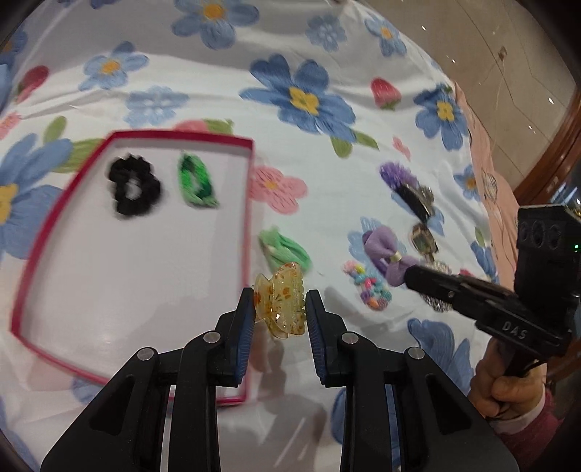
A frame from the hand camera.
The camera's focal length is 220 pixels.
> Camera distance of the purple bow @ [384, 250]? Tell me briefly.
Looks like 15cm.
> Not the pixel distance, the real one: how far is the spot at pixel [103, 321] from the black scrunchie @ [133, 189]? Tell me briefly.
Around 14cm.
> Depth comparison between the spot at pixel [182, 306] and the spot at pixel [312, 247]: which is farther? Tell me briefly.
The spot at pixel [312, 247] is further.
> please estimate depth for the red-edged tray @ [250, 203]
Tell me briefly.
Its depth is about 23cm.
> Need to know if the black scrunchie @ [133, 189] is further from the camera than the spot at pixel [414, 212].
No
> What's the range from the camera to the spot at pixel [319, 270]? Tell me briefly.
About 22cm.
> How far apart are the red-edged tray @ [250, 203] and the purple bow @ [384, 250] in real space, point to point? Tell me briefly.
Close to 14cm.
